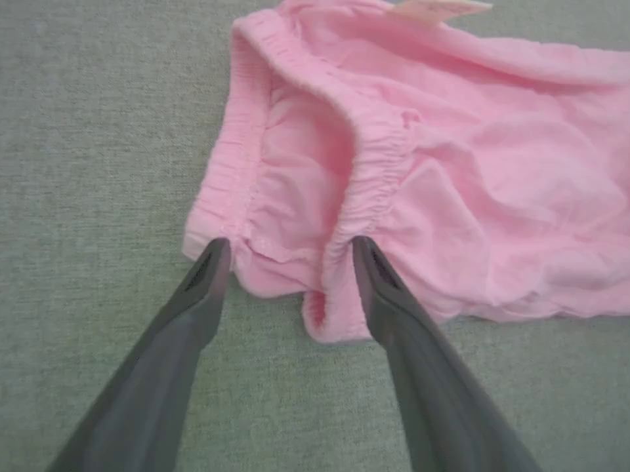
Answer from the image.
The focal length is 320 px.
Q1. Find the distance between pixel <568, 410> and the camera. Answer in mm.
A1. 161

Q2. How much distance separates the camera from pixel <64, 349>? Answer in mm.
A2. 100

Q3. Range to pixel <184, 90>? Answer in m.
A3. 0.13

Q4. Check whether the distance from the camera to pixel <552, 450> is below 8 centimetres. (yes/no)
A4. no

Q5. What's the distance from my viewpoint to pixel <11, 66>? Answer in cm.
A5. 11

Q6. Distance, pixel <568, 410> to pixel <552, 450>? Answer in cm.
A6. 2

